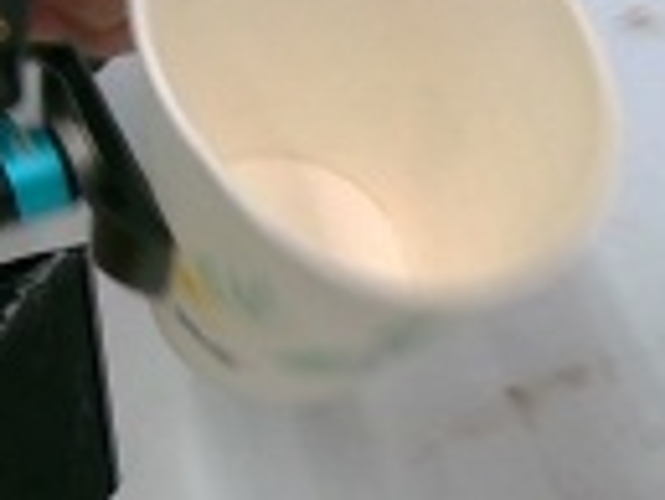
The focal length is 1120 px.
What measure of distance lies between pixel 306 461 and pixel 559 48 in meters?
0.146

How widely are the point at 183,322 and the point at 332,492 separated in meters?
0.108

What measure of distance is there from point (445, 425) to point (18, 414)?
0.698ft

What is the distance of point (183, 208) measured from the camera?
0.165 meters

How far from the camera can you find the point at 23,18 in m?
0.194

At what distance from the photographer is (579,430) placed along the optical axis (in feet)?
0.939

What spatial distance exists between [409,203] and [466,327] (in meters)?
0.121

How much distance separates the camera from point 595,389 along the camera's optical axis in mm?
295

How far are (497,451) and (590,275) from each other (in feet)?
0.222

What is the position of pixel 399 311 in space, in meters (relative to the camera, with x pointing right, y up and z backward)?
(0.010, -0.009, -0.161)

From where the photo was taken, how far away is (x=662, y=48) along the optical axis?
0.393m

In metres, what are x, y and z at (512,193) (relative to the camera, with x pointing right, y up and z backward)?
(0.030, 0.009, -0.184)

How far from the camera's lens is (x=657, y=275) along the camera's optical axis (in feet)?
1.054

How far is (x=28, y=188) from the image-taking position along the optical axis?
7.32 inches

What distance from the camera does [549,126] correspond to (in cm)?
18.1

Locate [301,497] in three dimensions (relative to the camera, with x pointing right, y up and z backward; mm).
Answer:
(-8, -63, -281)

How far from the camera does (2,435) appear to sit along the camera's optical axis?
8.6 cm
